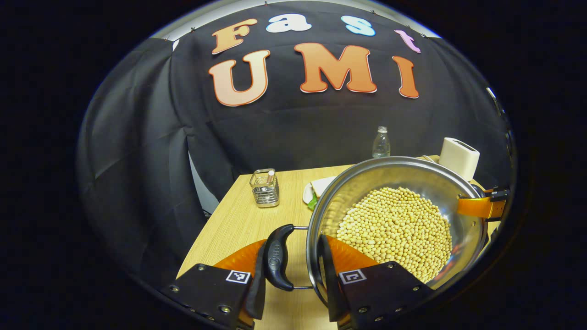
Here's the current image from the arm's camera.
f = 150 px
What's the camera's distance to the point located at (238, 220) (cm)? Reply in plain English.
Roughly 38.2 centimeters from the viewpoint.
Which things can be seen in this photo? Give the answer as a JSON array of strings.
["metal pot", "pale round beans", "black pot handle", "wooden table", "small container", "clear bottle", "white object", "dark cloth backdrop", "colourful letters", "black and orange gripper jaws"]
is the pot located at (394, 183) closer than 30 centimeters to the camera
yep
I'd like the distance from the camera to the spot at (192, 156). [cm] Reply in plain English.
Approximately 61.3 centimeters.
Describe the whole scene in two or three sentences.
A metal pot filled with pale, round beans is on or above a light wooden table, with a gripper's black and orange jaws in the foreground. A small container, a clear bottle and a white object are also in view. Behind them hangs a dark cloth with colourful letters reading "Fast UMI".
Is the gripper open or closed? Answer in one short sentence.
The gripper is open, with a gap between its jaws.
